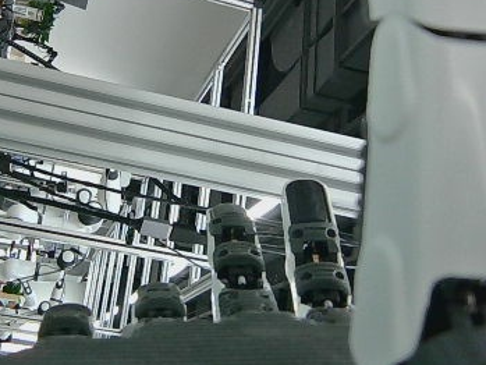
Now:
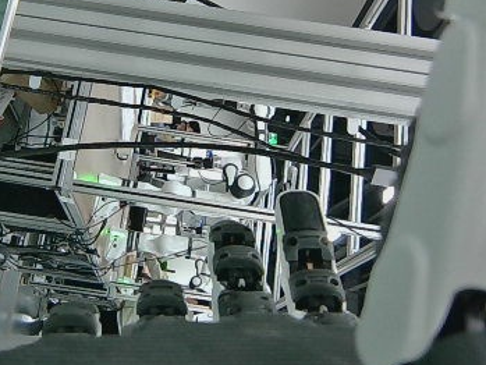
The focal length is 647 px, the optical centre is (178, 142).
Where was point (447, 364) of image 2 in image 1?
on the gripper
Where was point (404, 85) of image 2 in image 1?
[172, 144]
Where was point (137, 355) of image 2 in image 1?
on the gripper
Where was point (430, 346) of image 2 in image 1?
on the gripper
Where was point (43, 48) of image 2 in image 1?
out of view
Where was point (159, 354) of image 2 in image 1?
on the gripper
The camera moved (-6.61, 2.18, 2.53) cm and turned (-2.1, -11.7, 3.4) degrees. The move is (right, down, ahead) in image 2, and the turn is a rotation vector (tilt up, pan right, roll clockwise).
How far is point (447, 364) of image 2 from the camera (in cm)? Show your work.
Match in image 1: it moves with the camera, so can't triangulate
Depth by eye ≈ 7.5 cm
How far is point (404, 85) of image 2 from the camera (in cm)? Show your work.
Match in image 1: (172, 144)
Lens distortion: small
Corrected for the turn = (172, 144) rotated by (2.1, 11.7, -3.4) degrees = (305, 116)
Parallax in x = 305 - 404 = -99 px
Pixels from centre = 305 - 178 = 127 px
Depth = (focal length * move right - pixels from centre * move ahead) / parallax = (647 * (-6.61) - 127 * 2.53) / (-99) = (-4276.67 - 321.31) / (-99) = -4597.98 / (-99) = 46.4 cm
